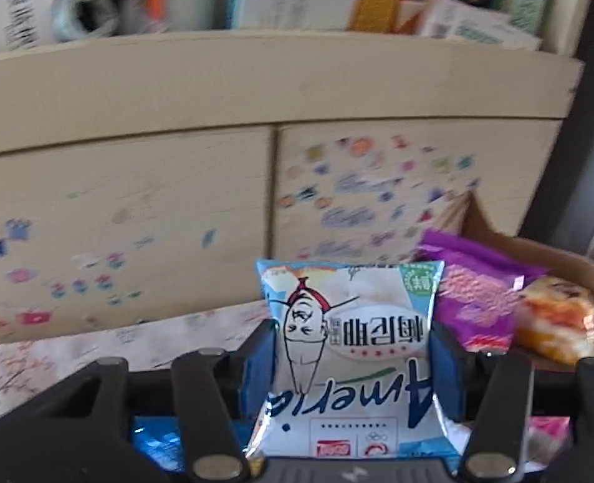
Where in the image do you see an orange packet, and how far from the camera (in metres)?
(553, 319), 0.287 metres

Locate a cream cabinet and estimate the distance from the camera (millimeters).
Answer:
(110, 201), 280 millimeters

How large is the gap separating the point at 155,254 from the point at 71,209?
2.72 inches

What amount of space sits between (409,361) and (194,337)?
23.1 cm

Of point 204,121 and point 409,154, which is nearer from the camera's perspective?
point 204,121

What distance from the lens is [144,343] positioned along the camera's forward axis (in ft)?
1.071

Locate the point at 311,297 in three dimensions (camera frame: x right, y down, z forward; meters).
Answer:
(0.004, 0.018, 0.148)

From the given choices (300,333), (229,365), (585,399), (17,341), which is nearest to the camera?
(585,399)

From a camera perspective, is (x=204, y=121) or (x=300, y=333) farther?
(x=204, y=121)

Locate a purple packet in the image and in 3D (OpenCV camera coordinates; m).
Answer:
[475,301], at (0.108, 0.037, 0.268)

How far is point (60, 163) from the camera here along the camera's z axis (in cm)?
25.4

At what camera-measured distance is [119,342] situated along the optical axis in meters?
0.324

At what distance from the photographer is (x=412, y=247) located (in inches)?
15.71

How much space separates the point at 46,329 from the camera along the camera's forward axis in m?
0.328

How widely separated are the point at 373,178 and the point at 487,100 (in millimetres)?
109

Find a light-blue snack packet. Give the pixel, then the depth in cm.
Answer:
[351,356], 13.8 cm

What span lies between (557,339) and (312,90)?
0.243m

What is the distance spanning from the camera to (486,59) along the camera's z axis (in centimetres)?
30.2

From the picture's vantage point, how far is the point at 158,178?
283mm

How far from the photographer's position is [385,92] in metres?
0.295

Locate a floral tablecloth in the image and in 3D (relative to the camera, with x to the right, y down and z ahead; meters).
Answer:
(47, 363), at (-0.187, 0.091, 0.301)

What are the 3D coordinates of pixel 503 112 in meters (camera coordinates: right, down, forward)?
(0.164, -0.104, 0.335)
